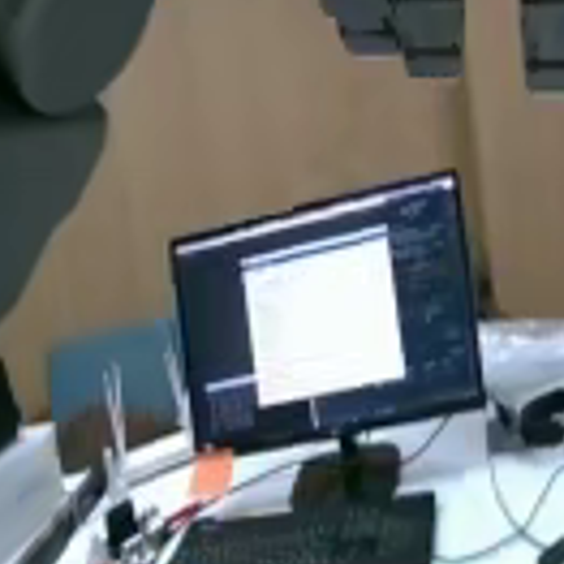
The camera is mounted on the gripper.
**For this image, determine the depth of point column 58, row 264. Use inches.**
115

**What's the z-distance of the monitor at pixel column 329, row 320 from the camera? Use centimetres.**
109

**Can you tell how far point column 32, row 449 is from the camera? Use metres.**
1.35

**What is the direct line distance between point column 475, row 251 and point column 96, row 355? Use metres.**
1.73

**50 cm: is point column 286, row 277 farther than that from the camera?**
Yes

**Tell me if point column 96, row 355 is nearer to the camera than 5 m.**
Yes

